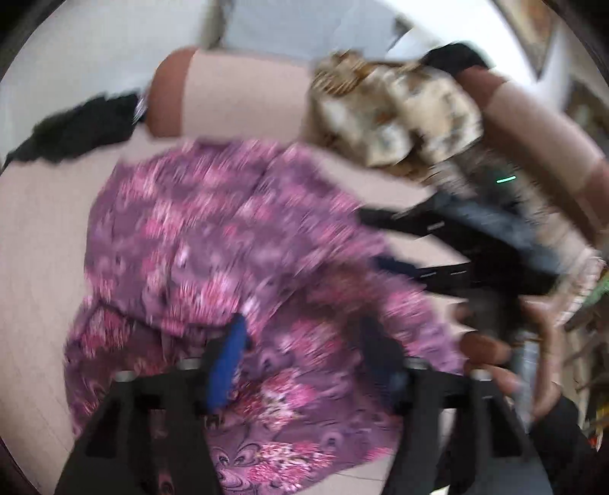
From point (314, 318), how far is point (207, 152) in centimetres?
35.1

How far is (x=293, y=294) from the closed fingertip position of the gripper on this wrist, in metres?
0.14

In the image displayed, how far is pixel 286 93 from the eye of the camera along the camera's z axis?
491mm

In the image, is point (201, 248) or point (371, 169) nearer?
point (201, 248)

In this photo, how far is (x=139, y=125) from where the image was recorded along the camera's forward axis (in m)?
0.42

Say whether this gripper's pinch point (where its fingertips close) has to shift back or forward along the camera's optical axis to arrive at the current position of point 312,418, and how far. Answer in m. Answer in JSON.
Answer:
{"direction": "forward", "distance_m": 0.040}

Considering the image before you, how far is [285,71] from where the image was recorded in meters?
0.48

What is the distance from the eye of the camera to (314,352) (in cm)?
22.6

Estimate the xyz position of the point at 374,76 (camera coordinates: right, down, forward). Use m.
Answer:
(0.174, -0.438, 0.431)

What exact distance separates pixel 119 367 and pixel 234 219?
24.0 cm

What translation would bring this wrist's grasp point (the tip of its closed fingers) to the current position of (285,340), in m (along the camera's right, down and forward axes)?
(-0.018, 0.053, 0.098)

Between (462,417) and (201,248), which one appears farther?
(201,248)

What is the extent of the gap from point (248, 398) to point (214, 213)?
24.5 cm

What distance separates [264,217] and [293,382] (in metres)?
0.23

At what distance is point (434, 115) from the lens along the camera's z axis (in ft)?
1.47

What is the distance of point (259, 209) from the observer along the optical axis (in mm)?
342

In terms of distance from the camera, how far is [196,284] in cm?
21.2

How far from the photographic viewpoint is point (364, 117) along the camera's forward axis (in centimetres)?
50.3

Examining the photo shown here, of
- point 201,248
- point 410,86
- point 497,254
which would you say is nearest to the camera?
point 497,254

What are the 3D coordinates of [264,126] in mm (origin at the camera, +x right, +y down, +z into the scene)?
(-98, -323, 521)

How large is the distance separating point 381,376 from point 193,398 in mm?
67

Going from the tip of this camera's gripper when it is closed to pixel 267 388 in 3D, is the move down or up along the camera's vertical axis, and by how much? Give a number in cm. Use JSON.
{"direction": "down", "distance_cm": 8.0}

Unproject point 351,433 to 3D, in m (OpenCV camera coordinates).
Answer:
(0.046, 0.167, 0.169)

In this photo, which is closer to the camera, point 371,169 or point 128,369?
point 128,369

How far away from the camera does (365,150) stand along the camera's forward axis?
511mm

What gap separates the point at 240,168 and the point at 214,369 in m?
0.38

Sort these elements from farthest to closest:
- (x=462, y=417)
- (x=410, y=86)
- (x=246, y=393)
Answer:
(x=410, y=86) → (x=246, y=393) → (x=462, y=417)
